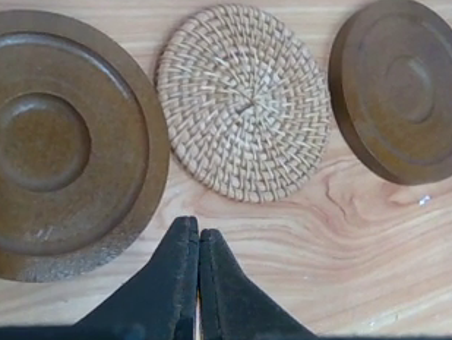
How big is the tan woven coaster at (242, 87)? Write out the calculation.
Physical size ≈ 9.8 cm
Edges: (220, 4), (270, 199)
Size in pixels = √((270 − 220)² + (199 − 4)²) = 201 px
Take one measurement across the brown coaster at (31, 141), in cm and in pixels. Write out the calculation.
Physical size ≈ 10.7 cm
Edges: (29, 12), (29, 280)
Size in pixels = 280 − 12 = 268 px
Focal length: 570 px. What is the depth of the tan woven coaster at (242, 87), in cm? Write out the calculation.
Distance from the camera = focal length × physical size / size in pixels = 570 × 9.8 / 201 = 27.8 cm
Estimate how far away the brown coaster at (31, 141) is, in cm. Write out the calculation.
Distance from the camera = focal length × physical size / size in pixels = 570 × 10.7 / 268 = 22.8 cm
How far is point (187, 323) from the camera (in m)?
0.084
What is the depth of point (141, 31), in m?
0.266
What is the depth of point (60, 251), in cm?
22.5
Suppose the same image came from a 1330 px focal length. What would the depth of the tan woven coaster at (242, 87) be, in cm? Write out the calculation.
Distance from the camera = focal length × physical size / size in pixels = 1330 × 9.8 / 201 = 64.8 cm
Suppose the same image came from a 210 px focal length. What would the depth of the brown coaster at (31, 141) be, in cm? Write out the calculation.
Distance from the camera = focal length × physical size / size in pixels = 210 × 10.7 / 268 = 8.4 cm
